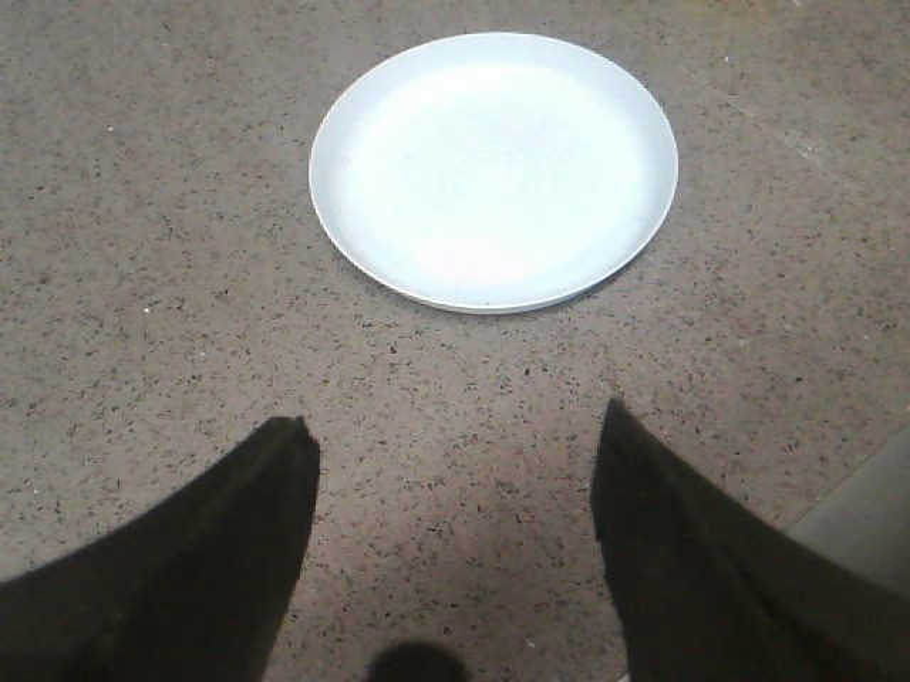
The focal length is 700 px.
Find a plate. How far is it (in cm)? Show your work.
Position in the image: (495, 171)
Endpoints: (309, 174), (677, 174)
Size in the image = 677 - 309 = 368 px
True size ≈ 18.2 cm
Depth = focal length × true size / size in the image = 700 × 18.2 / 368 = 34.6 cm
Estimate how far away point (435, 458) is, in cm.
29.1
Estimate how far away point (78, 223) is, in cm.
36.9
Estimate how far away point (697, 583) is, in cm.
8.3
